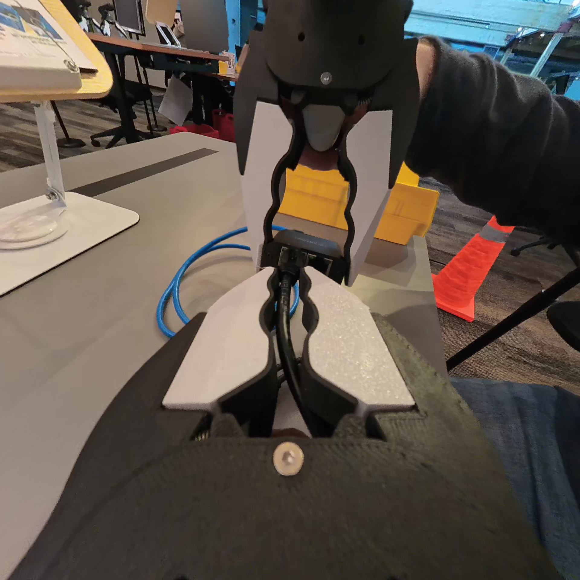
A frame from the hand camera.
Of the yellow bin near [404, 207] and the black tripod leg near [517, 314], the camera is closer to the yellow bin.
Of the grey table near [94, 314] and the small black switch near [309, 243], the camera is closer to the small black switch.
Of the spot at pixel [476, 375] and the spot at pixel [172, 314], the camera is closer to the spot at pixel [172, 314].
